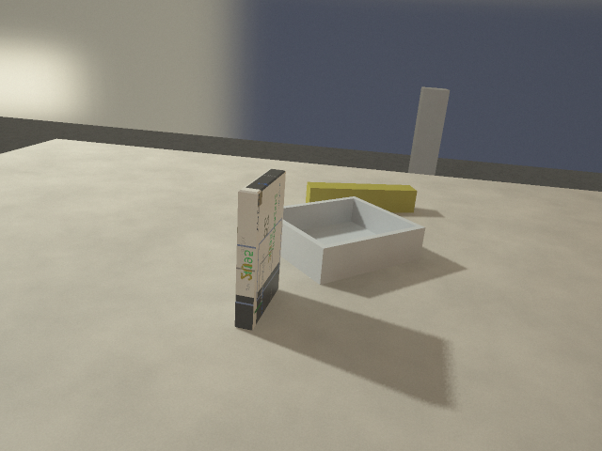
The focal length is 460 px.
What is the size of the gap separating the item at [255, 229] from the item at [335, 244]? 28 millimeters
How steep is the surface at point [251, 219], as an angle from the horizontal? 90°
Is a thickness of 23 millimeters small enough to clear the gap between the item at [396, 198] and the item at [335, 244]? yes
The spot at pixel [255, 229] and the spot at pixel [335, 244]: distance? 87 millimeters
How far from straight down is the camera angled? 70°
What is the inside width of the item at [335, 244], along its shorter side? 74 millimeters
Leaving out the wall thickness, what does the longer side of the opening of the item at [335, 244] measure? 86 millimeters
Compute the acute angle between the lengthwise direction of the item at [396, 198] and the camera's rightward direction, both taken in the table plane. 8°
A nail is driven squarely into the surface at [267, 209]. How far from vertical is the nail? 90°
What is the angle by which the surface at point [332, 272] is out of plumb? 0°
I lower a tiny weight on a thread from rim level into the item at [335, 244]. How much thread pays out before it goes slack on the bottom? 21 millimeters
